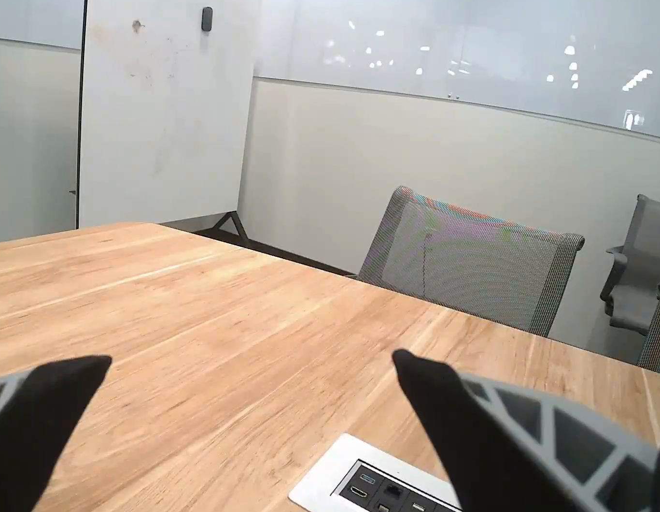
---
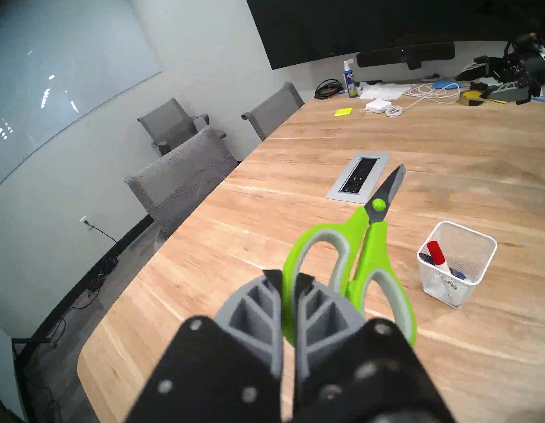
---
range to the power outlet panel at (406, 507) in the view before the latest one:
0.43m
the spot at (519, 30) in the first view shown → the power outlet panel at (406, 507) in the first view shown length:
2.45m
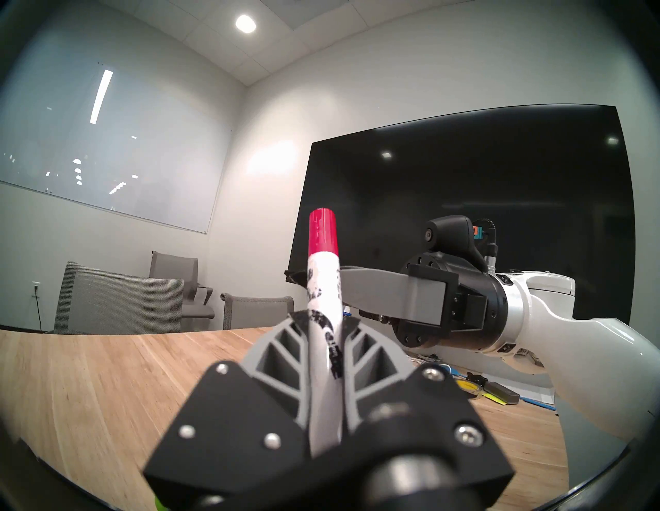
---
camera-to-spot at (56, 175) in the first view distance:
2.13m
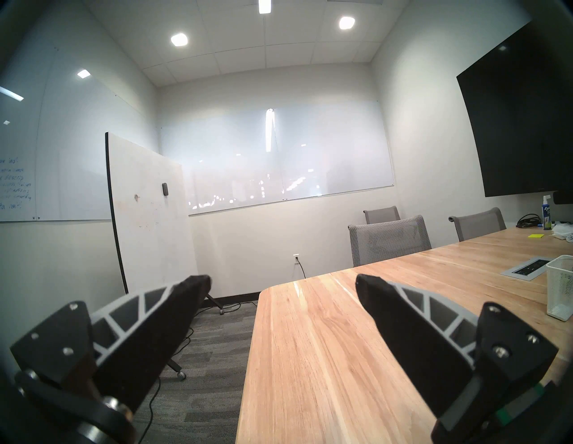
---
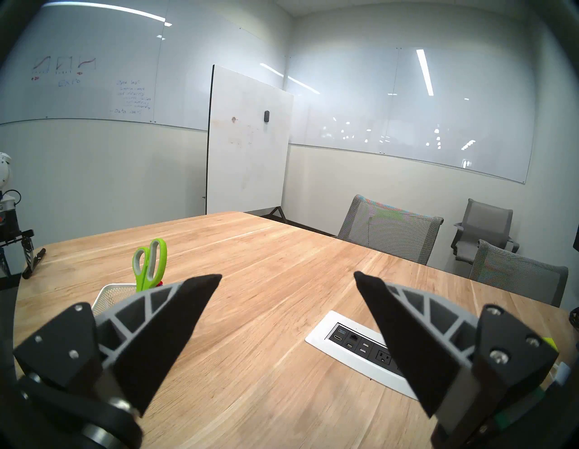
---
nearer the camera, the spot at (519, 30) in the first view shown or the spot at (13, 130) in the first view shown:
The spot at (13, 130) in the first view shown
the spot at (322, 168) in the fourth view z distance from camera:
2.77m
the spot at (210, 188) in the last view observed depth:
2.18m
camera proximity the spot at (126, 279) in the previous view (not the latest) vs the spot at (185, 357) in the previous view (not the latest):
The spot at (126, 279) in the previous view (not the latest)
